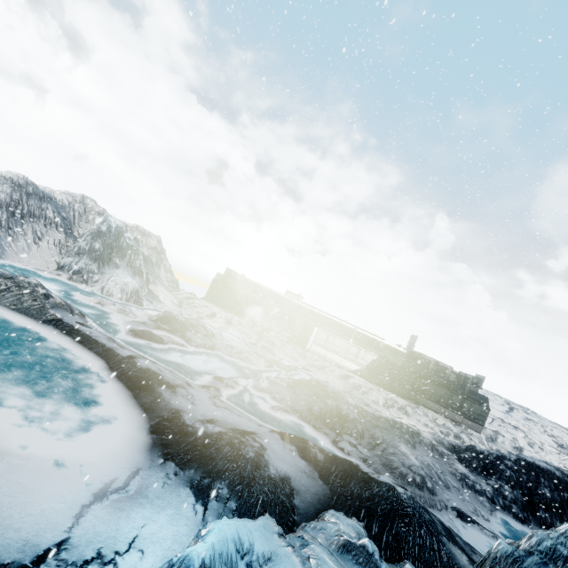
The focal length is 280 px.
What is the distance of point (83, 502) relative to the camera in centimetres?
511

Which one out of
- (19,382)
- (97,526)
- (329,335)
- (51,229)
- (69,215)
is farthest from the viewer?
(329,335)

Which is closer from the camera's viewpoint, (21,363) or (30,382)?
(30,382)

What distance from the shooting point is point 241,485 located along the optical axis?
22.0 feet

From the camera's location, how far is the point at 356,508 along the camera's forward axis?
7.60 metres

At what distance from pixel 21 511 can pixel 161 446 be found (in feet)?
9.72

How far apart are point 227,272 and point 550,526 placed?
34320 mm

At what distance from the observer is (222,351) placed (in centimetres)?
1909

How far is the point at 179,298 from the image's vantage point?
29.2 m

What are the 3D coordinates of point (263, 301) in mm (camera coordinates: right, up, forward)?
(-2483, -2060, 33812)

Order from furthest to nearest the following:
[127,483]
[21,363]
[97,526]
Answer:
[21,363] > [127,483] > [97,526]

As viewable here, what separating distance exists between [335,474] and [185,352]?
1054 centimetres

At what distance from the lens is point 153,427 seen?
7918 millimetres

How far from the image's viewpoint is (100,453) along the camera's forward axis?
6473 millimetres

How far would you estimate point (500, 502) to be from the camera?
14.1 metres

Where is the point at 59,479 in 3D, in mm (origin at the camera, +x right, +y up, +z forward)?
(-4277, -3720, 5398)

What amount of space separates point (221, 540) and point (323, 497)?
4.00 meters

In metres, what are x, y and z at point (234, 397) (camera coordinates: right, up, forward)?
(-2.30, -5.27, 13.23)

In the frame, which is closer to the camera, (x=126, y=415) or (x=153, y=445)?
(x=153, y=445)

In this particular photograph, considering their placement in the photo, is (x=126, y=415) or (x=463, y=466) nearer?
(x=126, y=415)

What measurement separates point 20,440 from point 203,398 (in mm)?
5336

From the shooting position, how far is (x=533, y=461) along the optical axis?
16.9m

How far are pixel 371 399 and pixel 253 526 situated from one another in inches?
840
